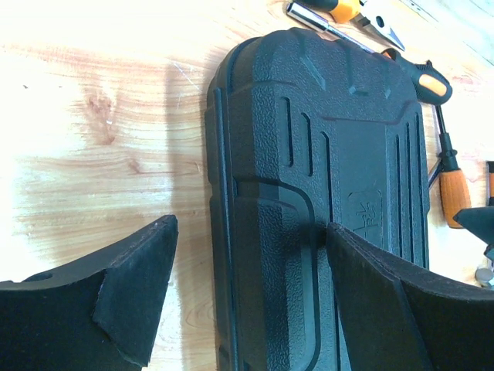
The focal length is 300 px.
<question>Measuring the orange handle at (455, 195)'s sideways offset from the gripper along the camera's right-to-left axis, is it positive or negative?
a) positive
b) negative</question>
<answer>b) negative</answer>
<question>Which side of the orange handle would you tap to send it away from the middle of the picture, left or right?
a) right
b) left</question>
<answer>b) left</answer>
